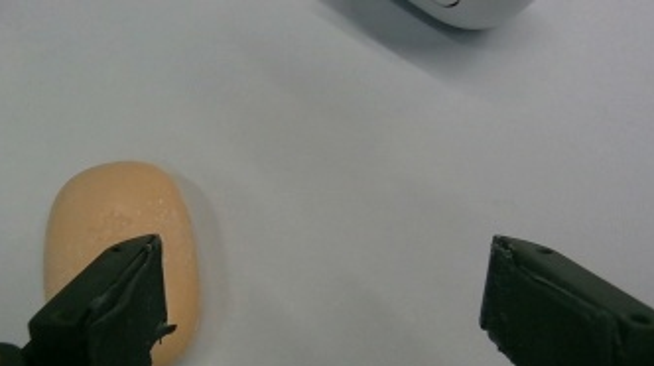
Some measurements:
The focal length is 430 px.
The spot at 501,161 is zero centimetres above the work surface.
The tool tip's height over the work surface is seven centimetres.
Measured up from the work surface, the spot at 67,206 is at two centimetres.
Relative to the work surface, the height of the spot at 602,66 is zero centimetres.
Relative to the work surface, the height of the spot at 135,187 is two centimetres.
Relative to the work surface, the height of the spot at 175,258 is two centimetres.
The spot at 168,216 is two centimetres above the work surface.
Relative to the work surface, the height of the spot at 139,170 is two centimetres.
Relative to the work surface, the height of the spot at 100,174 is two centimetres.
